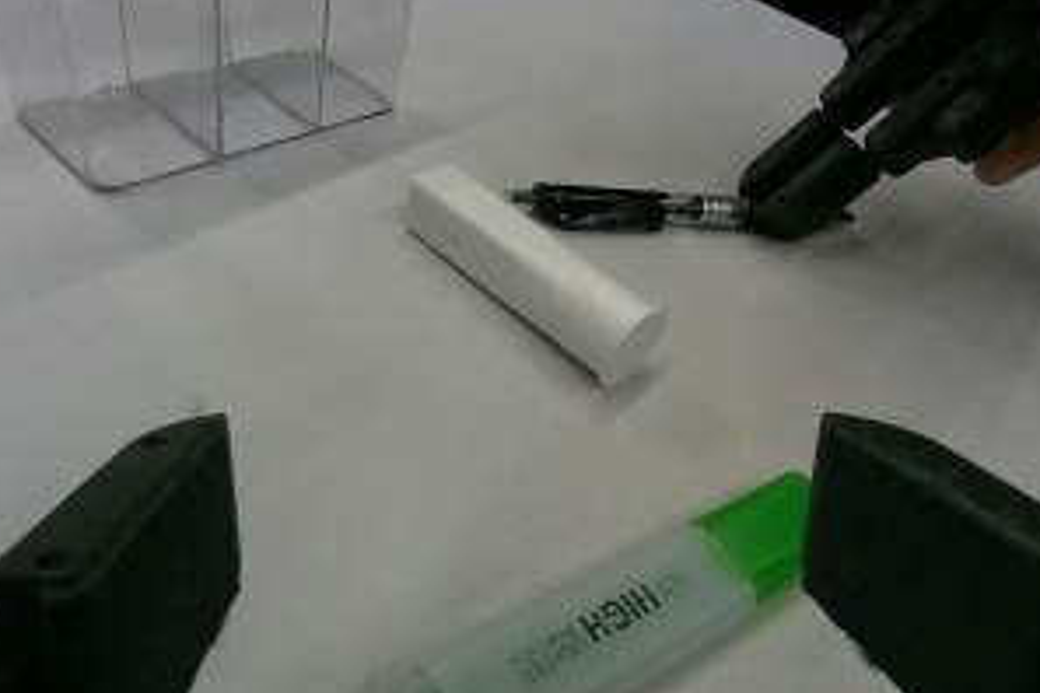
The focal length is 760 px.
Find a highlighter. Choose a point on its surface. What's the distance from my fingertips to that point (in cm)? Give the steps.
Where the fingertips would meet: pixel (526, 453), depth: about 11.4 cm
Highlighter: pixel (495, 691), depth: about 13.8 cm
Ahead = object depth - fingertip depth = 13.8 - 11.4 = 2.4 cm
Right of the fingertips: about -0.4 cm
Down from the fingertips: about 4.5 cm
Total distance = sqrt(ahead^2 + right^2 + down^2) = sqrt(2.4^2 + (-0.4)^2 + 4.5^2) = 5.1 cm
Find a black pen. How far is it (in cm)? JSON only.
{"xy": [572, 208], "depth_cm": 26.6}
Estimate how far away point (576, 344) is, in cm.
21.4
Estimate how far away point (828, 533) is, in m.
0.09
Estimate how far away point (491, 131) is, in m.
0.31
